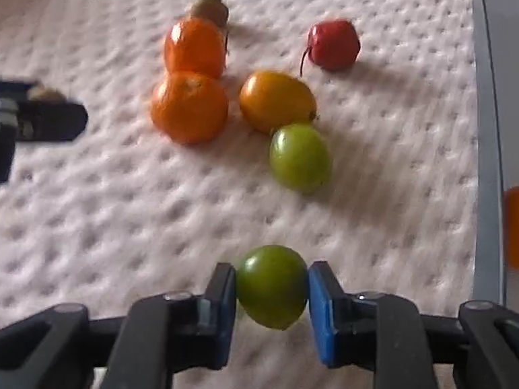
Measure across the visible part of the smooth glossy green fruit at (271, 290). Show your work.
Physical size: about 2.6 cm
Edges: (271, 245), (271, 329)
Size in pixels = 329 - 245 = 84 px
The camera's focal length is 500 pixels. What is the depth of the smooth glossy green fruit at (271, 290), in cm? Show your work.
Depth = focal length * physical size / size in pixels = 500 * 2.6 / 84 = 15.5 cm
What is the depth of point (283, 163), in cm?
22.0
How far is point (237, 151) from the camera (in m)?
0.25
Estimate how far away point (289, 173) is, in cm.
21.9
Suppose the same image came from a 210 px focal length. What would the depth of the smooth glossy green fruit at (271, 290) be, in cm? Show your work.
Depth = focal length * physical size / size in pixels = 210 * 2.6 / 84 = 6.5 cm
